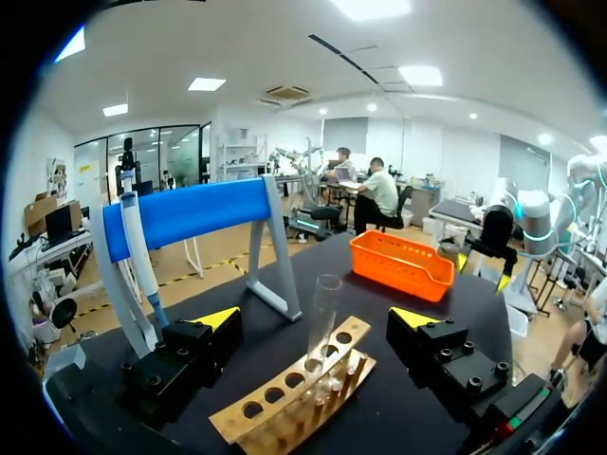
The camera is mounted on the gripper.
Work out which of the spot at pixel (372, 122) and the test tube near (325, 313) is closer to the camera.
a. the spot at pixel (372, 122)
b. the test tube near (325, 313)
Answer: b. the test tube near (325, 313)
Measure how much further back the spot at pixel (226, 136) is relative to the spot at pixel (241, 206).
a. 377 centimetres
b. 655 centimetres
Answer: a. 377 centimetres
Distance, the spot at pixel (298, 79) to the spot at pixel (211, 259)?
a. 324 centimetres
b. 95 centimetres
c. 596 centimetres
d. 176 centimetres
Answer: a. 324 centimetres
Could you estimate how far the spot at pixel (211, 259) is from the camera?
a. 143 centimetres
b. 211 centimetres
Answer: b. 211 centimetres
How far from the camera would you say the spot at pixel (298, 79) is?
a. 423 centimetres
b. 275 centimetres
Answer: b. 275 centimetres
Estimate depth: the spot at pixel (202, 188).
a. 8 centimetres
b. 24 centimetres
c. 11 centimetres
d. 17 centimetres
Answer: b. 24 centimetres
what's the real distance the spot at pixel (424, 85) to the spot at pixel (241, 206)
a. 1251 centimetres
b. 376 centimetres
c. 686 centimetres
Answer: b. 376 centimetres
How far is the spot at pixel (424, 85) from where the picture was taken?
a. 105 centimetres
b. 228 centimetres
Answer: b. 228 centimetres
